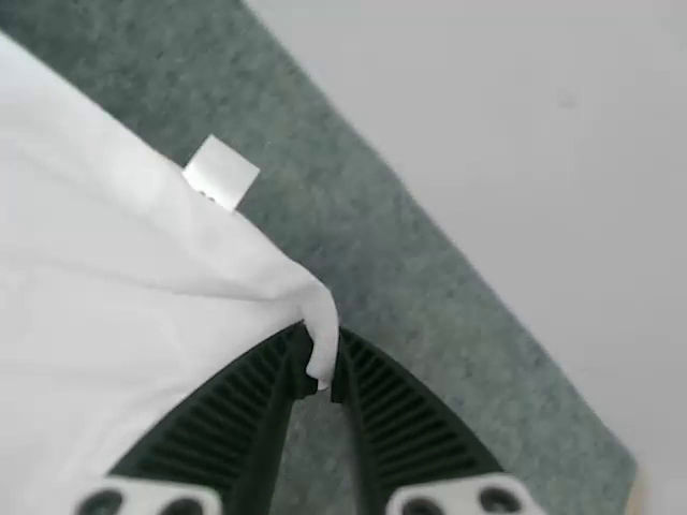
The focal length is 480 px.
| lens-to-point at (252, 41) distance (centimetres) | 28.5 |
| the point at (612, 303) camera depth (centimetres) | 32.7 |
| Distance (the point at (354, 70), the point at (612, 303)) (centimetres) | 22.8 |
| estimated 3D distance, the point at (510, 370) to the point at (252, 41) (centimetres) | 29.2 |
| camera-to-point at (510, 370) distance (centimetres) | 37.3 |
